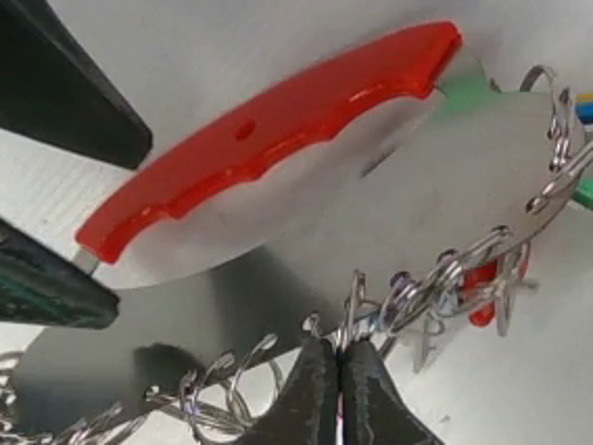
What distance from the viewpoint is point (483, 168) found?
155 millimetres

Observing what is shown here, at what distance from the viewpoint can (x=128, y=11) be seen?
232mm

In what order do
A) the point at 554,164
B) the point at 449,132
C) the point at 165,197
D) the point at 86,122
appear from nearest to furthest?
the point at 554,164 → the point at 449,132 → the point at 86,122 → the point at 165,197

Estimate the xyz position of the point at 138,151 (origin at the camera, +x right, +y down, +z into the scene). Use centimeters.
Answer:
(-3.8, -1.7, 20.0)

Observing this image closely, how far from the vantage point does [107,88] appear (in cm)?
18.4

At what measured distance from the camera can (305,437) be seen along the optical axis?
96mm

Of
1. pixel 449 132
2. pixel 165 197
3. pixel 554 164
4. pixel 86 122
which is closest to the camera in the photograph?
pixel 554 164

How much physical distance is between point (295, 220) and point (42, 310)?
0.055 m

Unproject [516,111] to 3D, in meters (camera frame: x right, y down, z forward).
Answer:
(0.044, -0.022, 0.161)

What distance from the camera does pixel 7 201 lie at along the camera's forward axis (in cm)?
25.0

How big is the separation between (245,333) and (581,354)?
9.8 centimetres

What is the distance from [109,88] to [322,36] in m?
0.062

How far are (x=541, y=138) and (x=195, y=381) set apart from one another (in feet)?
0.269

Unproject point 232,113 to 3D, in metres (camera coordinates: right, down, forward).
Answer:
(-0.016, -0.028, 0.218)

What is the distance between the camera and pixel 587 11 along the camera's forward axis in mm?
199

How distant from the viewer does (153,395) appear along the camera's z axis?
16.7 centimetres

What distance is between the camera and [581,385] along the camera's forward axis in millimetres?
210

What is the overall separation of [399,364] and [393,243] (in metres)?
0.077

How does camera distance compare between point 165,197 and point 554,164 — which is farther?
point 165,197

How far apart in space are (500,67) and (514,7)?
15 mm

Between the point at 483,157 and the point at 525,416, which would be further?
the point at 525,416

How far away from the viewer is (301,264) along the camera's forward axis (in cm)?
16.5

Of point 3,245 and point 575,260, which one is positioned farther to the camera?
point 575,260
